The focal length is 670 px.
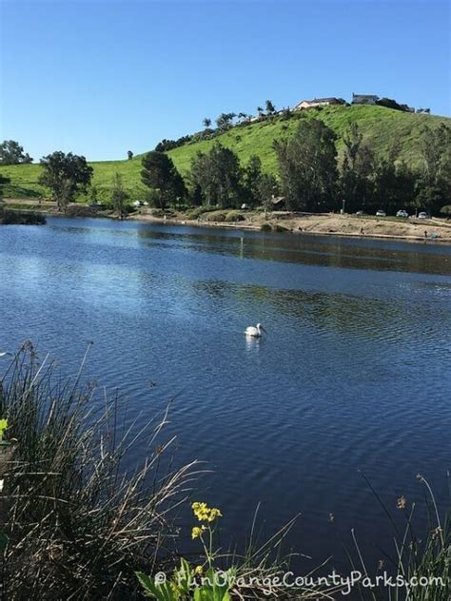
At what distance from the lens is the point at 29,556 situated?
661cm

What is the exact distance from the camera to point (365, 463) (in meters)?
15.3

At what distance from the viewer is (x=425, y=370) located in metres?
24.8

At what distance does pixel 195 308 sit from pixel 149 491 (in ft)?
79.1

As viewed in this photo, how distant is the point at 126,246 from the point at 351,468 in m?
62.6

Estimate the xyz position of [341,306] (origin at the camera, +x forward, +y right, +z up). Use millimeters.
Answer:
(39875, 6929, -371)

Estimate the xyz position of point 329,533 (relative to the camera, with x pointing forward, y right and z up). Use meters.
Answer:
(11.76, 1.84, -4.11)

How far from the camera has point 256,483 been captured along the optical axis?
13.6m

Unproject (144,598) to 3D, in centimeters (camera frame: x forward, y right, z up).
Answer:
(745, -91, -334)

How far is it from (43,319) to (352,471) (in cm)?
1730

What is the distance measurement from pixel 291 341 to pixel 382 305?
46.8ft

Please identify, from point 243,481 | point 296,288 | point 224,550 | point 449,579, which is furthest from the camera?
point 296,288

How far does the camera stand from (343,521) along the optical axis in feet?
40.4

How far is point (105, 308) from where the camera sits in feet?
109

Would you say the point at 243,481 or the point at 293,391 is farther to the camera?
the point at 293,391

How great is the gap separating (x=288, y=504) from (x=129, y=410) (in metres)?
5.80

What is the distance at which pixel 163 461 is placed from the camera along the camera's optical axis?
1423 cm

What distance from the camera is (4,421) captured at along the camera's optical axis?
5.70 m

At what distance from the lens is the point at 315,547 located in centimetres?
1110

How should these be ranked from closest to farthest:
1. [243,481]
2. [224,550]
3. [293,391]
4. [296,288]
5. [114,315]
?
[224,550] → [243,481] → [293,391] → [114,315] → [296,288]

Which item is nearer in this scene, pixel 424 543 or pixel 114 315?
pixel 424 543

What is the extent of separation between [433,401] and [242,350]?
796 centimetres

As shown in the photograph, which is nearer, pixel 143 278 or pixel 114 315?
pixel 114 315
